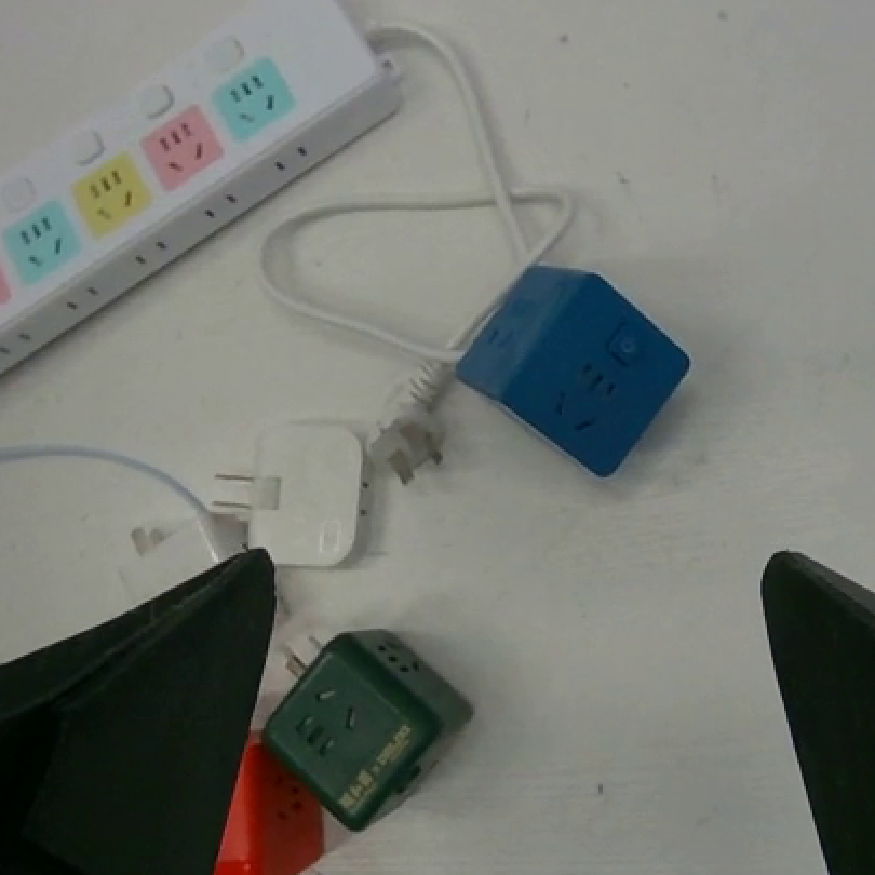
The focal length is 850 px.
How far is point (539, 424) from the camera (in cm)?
31.2
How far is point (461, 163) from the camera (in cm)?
41.2
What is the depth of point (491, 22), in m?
0.420
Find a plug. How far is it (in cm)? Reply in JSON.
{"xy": [366, 722], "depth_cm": 32.2}
